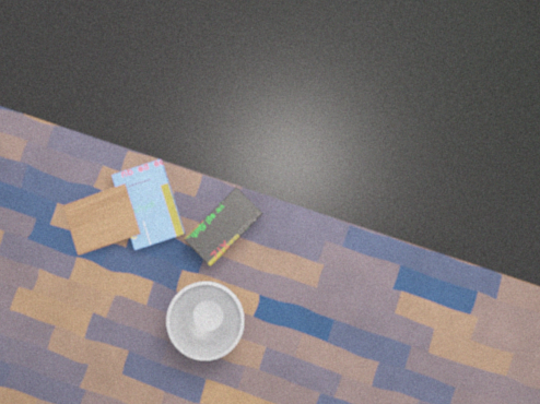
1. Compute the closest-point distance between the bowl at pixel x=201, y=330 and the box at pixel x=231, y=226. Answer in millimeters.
18
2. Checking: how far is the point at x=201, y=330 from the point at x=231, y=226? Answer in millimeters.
131
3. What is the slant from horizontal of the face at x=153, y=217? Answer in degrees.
0
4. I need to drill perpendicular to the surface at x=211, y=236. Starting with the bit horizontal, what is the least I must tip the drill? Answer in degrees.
90
